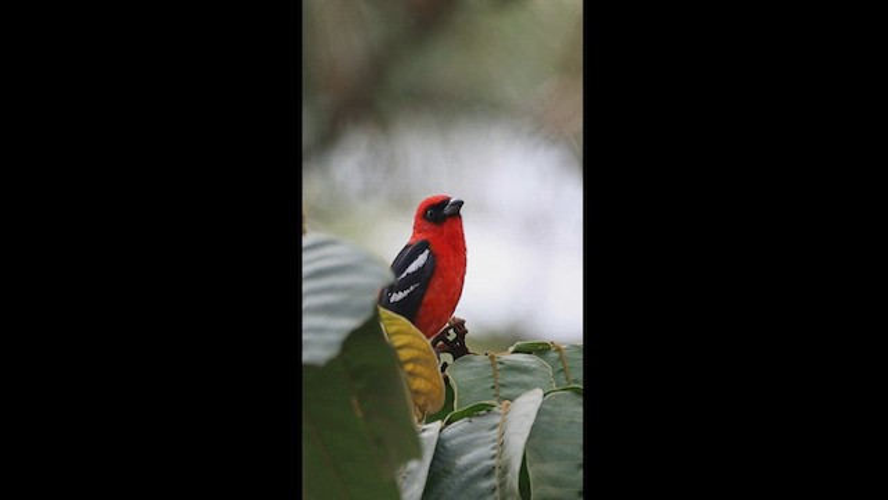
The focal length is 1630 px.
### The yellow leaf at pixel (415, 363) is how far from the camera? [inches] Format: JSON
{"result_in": 35.6}

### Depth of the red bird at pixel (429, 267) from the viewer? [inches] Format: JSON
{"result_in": 38.8}

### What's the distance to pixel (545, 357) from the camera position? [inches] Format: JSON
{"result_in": 38.8}

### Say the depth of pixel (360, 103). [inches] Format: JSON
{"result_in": 37.8}

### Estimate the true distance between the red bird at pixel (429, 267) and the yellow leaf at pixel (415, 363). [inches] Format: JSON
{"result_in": 3.8}

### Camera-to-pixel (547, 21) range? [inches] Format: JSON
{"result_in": 38.9}

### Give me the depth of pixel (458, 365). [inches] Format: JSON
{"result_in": 38.4}

